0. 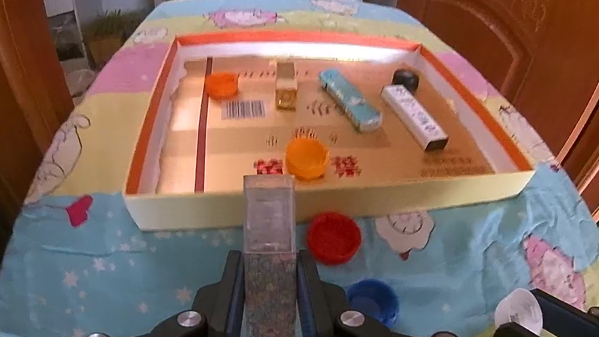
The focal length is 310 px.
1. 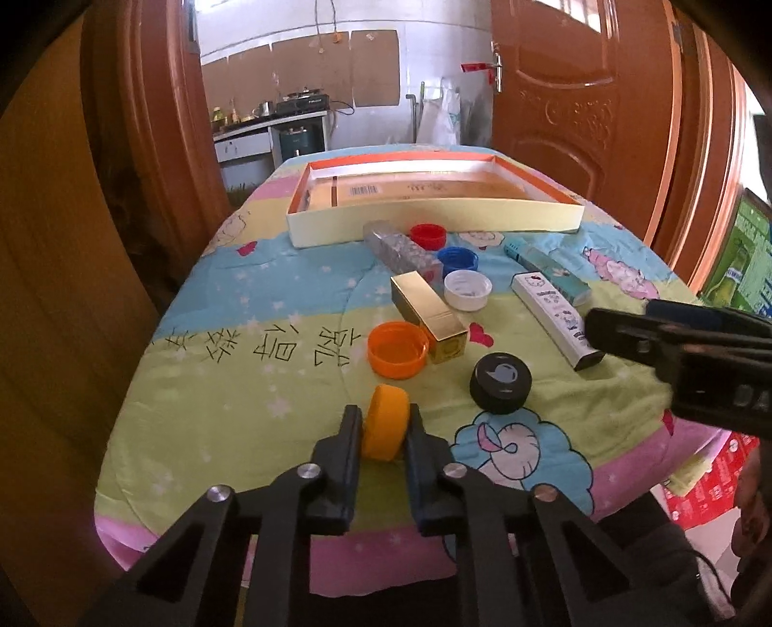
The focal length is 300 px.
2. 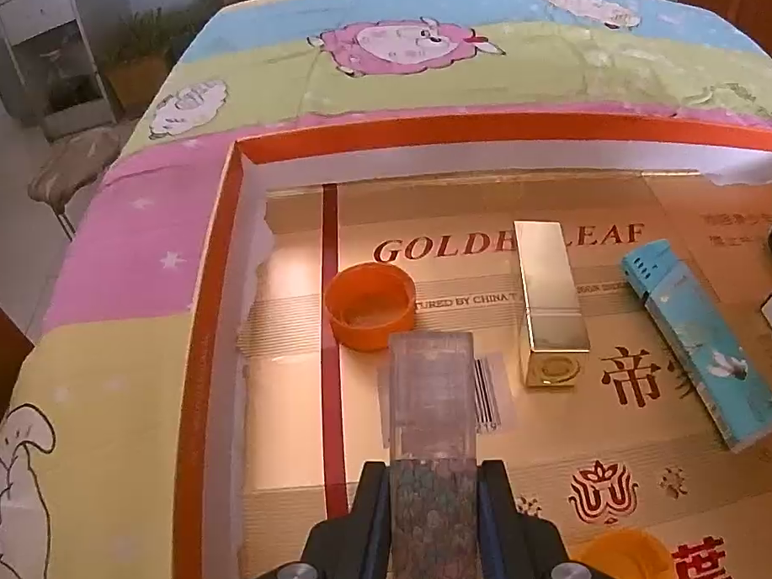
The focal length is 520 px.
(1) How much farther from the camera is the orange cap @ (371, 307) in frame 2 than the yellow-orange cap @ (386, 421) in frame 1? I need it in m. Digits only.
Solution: 0.077
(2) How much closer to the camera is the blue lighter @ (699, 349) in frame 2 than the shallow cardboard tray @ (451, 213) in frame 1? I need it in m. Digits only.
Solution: 0.081
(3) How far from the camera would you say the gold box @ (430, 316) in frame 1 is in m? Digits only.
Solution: 0.152
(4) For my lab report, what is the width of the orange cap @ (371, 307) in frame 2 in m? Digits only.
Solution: 0.031
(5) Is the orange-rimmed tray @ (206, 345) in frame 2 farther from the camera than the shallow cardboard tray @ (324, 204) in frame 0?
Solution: no
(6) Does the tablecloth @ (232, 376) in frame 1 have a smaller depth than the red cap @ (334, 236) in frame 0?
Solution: yes
